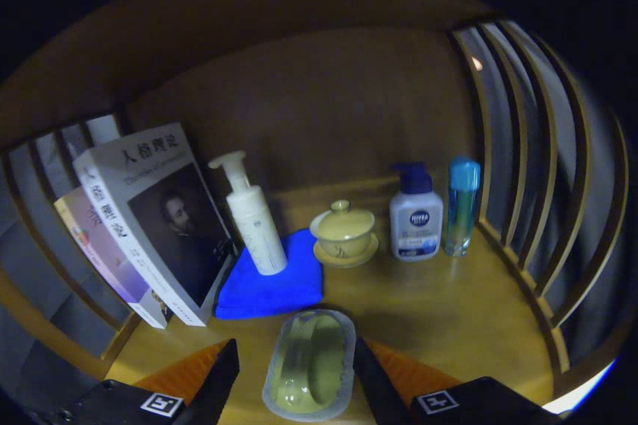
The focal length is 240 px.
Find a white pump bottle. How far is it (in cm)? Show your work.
Location: (257, 220)
Edges: (233, 221), (267, 206)
Size in the image = √((267 − 233)² + (221 − 206)²) = 37 px
Actual size ≈ 4.3 cm
Depth = focal length × actual size / size in the image = 240 × 4.3 / 37 = 27.9 cm
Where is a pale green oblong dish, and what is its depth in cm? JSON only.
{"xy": [310, 365], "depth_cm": 15.0}
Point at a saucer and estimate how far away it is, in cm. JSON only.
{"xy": [349, 261], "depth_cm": 28.7}
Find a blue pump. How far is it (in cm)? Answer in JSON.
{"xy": [416, 213], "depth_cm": 23.4}
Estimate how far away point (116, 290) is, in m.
0.229
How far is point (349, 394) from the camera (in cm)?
14.4
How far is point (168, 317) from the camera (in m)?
0.285
